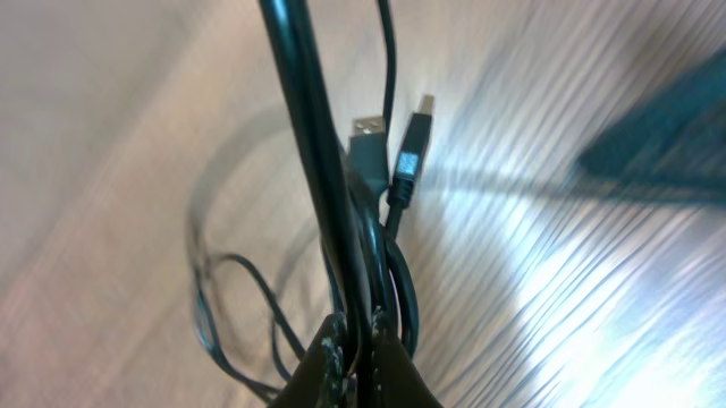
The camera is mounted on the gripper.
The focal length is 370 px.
the point at 185,271 depth from viewpoint	329 mm
the point at 592,126 z-depth	267 mm
the point at 421,312 camera range	277 mm
the point at 436,65 z distance from camera	302 mm
